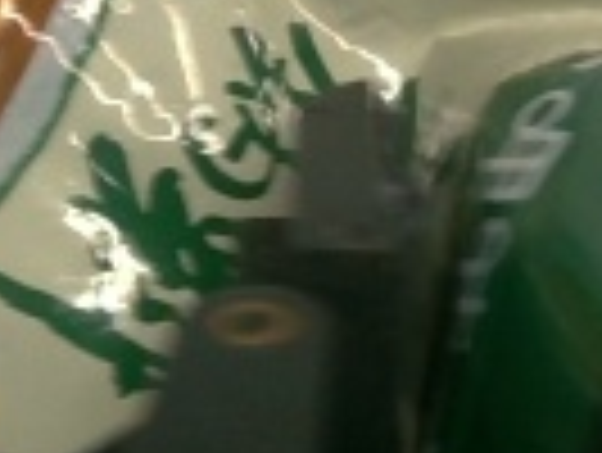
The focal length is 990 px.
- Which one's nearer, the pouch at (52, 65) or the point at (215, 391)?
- the point at (215, 391)
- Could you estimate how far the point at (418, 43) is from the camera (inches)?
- approx. 4 in
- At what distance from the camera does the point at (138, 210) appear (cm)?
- approx. 11 cm
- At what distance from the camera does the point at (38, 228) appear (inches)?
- approx. 4 in
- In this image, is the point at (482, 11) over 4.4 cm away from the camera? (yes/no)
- yes
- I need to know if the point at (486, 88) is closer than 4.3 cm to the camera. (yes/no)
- no
